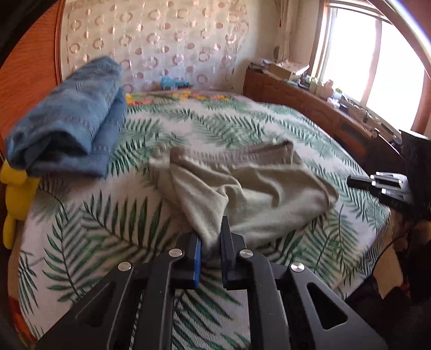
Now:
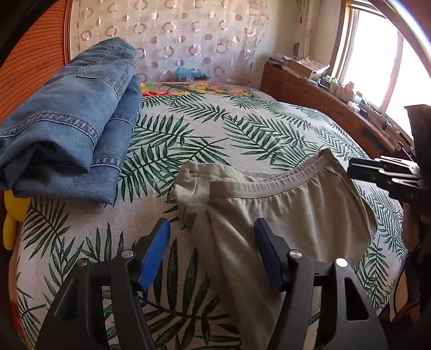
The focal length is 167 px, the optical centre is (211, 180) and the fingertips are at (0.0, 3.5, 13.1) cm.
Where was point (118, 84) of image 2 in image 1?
[108, 95]
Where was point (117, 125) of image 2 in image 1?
[108, 126]
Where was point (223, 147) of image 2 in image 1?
[188, 139]
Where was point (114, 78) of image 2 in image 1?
[105, 91]
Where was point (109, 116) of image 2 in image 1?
[102, 119]
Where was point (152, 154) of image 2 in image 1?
[134, 145]
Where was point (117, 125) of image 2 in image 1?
[108, 127]
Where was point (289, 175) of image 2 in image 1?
[238, 152]
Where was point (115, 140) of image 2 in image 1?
[107, 136]
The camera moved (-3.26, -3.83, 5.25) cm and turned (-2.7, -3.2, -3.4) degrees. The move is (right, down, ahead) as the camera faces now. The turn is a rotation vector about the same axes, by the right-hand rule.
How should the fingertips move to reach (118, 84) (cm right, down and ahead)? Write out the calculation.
In image 1: (108, 95)
Lens distortion: too large to triangulate
Depth by eye ~ 15.1 cm
Right of the camera ~ -11.0 cm
Down from the camera ~ -11.5 cm
From the fingertips = (right, down, depth) - fingertips = (-11.0, -11.5, 15.1) - (0.0, 3.5, 13.1) = (-11.0, -15.0, 2.0) cm
If I closed now, would that point be between the fingertips? no
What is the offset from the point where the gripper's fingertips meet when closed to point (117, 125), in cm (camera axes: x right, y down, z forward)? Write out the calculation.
In image 1: (108, 126)
Lens distortion: too large to triangulate
Depth by eye ~ 15.2 cm
Right of the camera ~ -10.1 cm
Down from the camera ~ -6.0 cm
From the fingertips = (right, down, depth) - fingertips = (-10.1, -6.0, 15.2) - (0.0, 3.5, 13.1) = (-10.1, -9.5, 2.1) cm
If I closed now, would that point be between the fingertips? no
